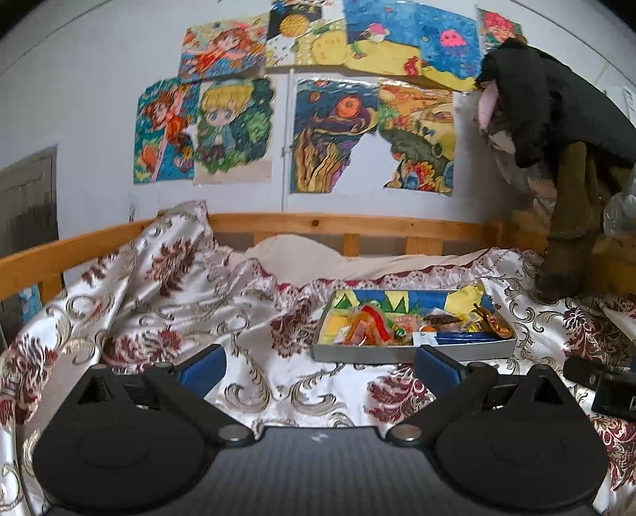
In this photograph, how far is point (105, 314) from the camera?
0.964ft

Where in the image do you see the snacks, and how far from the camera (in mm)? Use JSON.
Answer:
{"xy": [369, 324], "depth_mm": 441}

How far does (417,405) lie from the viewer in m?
0.345

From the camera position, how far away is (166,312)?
0.441 meters

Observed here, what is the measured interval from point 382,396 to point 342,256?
0.477 metres

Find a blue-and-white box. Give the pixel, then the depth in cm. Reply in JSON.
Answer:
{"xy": [453, 337], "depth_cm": 43.1}

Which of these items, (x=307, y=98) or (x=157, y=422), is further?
(x=307, y=98)

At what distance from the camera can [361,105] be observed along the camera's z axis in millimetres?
766

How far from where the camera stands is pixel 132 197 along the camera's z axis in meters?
0.818

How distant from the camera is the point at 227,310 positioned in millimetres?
485

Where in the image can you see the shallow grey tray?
(410,351)

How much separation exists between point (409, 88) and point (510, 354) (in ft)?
2.588

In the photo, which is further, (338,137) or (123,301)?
(338,137)

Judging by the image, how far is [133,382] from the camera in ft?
0.262

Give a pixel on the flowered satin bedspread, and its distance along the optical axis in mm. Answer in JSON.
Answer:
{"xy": [158, 301], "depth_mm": 471}

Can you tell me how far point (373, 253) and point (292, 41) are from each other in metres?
0.705

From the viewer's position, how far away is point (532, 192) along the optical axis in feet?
1.959

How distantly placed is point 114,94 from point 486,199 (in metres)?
1.355

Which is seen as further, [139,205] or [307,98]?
[139,205]

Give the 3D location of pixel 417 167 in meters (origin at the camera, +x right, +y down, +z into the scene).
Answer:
(0.291, -0.327, 0.817)

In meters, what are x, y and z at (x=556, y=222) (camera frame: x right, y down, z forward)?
(0.477, -0.110, 0.451)
